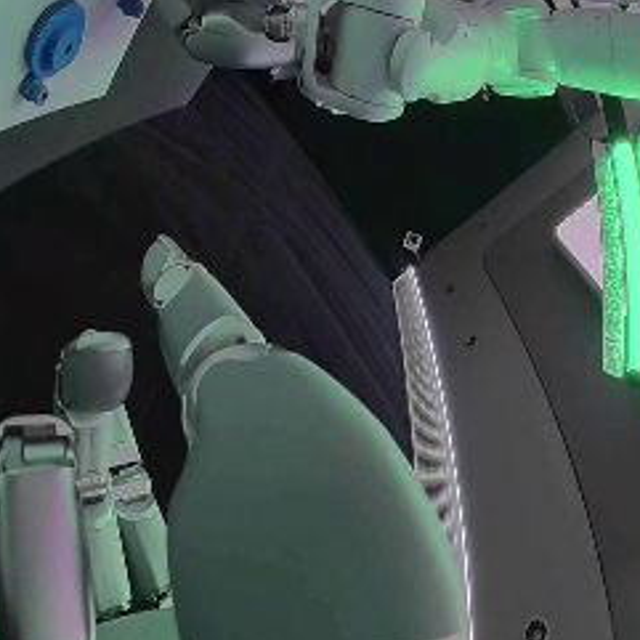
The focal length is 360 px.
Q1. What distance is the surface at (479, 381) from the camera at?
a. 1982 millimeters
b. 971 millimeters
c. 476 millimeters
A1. a

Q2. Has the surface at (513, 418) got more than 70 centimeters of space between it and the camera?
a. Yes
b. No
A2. a

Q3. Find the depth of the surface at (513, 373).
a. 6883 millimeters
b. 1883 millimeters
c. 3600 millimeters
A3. b

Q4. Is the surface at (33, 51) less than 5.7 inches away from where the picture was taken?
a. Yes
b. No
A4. b

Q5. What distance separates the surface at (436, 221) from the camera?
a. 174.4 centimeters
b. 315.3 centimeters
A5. b

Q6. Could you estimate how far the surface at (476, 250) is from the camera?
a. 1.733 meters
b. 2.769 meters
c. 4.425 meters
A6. b

